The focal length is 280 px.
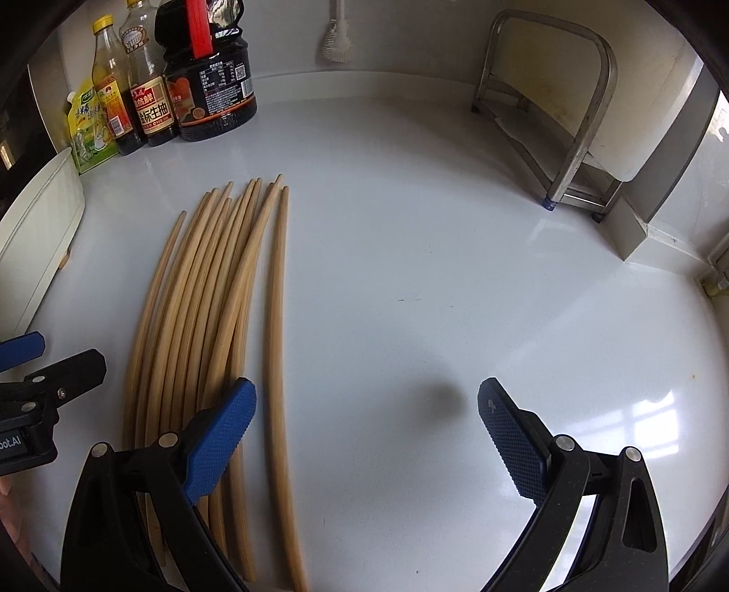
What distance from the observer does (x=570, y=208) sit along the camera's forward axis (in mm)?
199

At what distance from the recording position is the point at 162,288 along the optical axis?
140 mm

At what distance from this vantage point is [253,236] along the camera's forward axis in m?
0.146

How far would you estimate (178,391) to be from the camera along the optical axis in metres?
0.108

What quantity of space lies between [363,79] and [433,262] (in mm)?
291

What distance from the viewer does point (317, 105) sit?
0.271 metres

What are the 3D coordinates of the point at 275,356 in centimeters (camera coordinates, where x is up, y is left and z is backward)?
(-2.1, 4.2, -12.3)

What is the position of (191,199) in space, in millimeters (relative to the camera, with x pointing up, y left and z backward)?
(89, 140, -181)

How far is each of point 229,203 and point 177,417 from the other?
0.474 feet

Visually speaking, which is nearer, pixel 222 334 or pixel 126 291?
pixel 222 334

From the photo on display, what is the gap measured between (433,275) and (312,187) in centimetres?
10.7

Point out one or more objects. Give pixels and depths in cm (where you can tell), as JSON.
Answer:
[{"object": "metal rack", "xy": [560, 119], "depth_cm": 15.0}, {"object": "brush", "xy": [337, 41]}]

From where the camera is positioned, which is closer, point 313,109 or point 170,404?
point 170,404

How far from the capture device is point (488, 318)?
140 mm

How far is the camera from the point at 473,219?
17.6 centimetres

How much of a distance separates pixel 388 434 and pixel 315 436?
3.1 centimetres

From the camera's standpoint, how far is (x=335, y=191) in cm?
18.2

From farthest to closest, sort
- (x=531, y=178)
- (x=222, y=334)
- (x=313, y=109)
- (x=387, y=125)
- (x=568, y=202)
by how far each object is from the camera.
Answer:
(x=313, y=109), (x=387, y=125), (x=531, y=178), (x=568, y=202), (x=222, y=334)
